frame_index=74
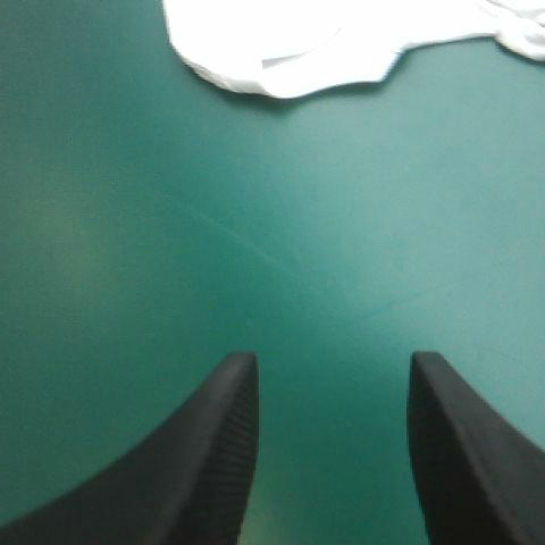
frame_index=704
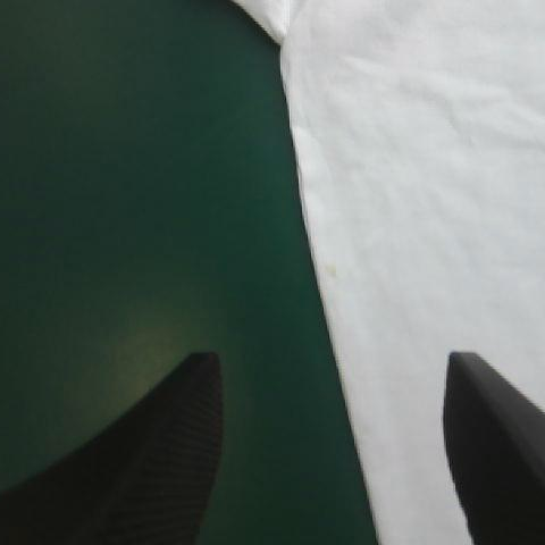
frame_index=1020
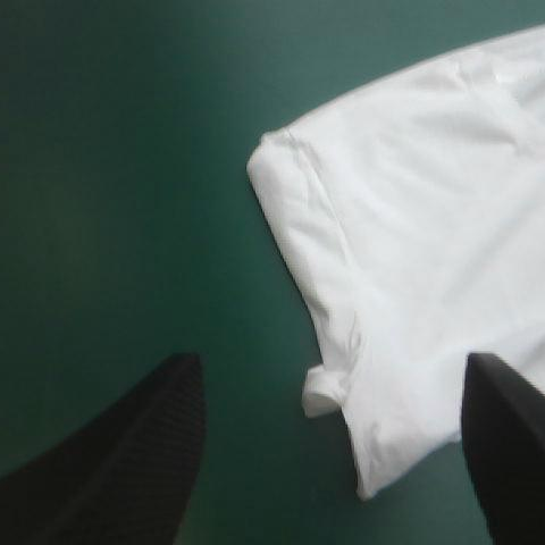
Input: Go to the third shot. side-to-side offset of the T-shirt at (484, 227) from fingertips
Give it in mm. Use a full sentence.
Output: The left/right gap between the gripper fingers and the T-shirt at (484, 227) measures 114 mm to the right.
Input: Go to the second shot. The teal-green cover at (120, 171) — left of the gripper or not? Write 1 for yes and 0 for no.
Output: 1
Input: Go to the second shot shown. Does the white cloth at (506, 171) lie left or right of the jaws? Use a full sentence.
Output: Aligning the TCP with the white cloth at (506, 171) requires a shift to the right.
